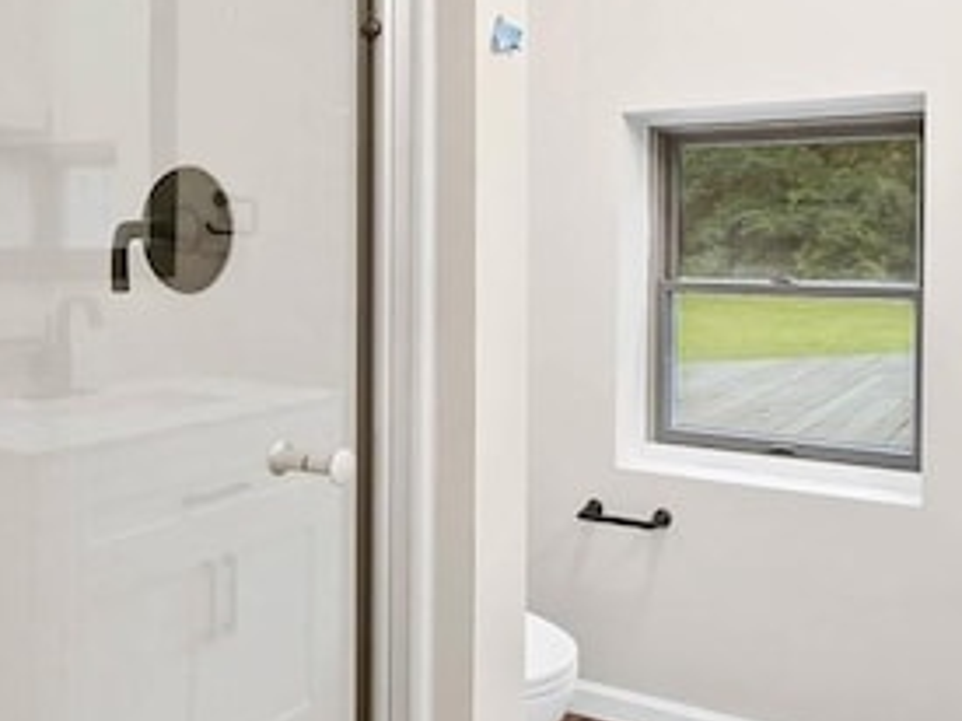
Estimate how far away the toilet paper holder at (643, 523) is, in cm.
245.7
